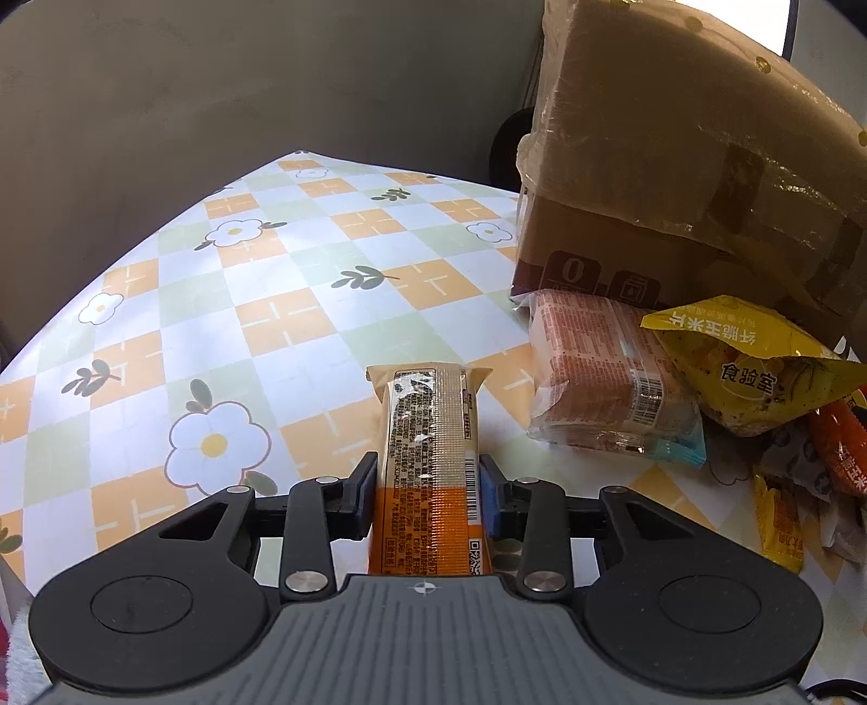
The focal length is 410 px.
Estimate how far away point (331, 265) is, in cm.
29.8
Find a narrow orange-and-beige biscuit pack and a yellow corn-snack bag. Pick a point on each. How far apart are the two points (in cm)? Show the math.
Narrow orange-and-beige biscuit pack: at (431, 461), depth ≈ 13.2 cm
Yellow corn-snack bag: at (752, 369), depth ≈ 15.0 cm
Gap across the image ≈ 15.9 cm
Depth gap = 15.0 - 13.2 = 1.8 cm
Total distance = √(gap across the image² + depth gap²) = √(15.9² + 1.8²) = 16.0 cm
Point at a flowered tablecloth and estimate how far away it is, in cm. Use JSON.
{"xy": [271, 326], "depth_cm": 24.3}
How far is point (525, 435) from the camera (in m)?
0.202
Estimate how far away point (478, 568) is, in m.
0.106
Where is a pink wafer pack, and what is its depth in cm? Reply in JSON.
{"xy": [606, 385], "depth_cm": 17.7}
